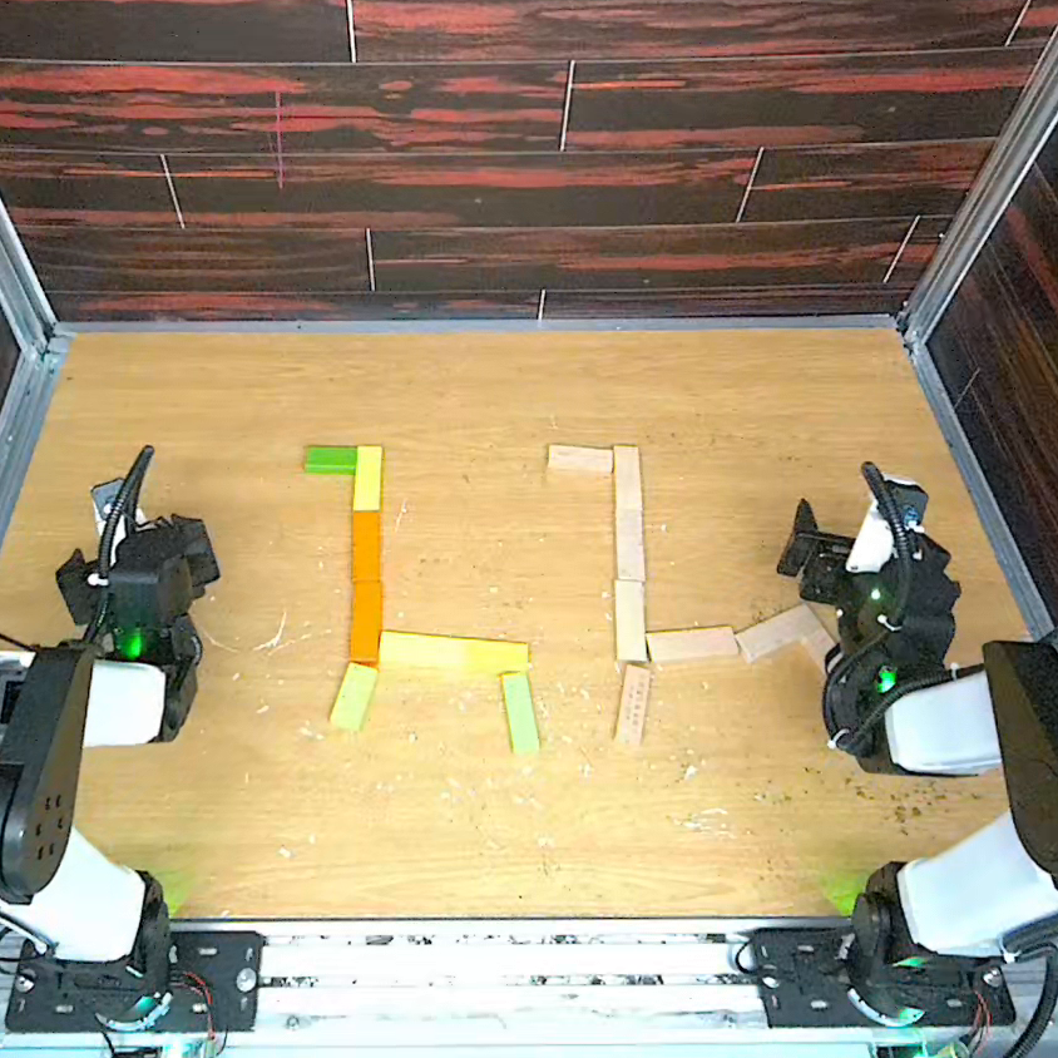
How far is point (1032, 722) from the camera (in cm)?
49.8
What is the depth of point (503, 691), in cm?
89.6
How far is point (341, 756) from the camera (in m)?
0.874
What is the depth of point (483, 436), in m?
1.107
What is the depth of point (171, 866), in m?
0.813
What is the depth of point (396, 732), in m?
0.881
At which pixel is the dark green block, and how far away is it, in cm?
(322, 461), 108.3 cm
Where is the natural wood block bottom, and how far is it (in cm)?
(636, 692), 89.5 cm
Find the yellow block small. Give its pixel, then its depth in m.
(485, 659), 0.928 m
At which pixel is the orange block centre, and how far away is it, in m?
(366, 598), 0.962 m
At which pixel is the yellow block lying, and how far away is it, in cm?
(400, 653), 92.4 cm
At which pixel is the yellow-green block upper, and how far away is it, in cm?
(369, 466), 105.4 cm
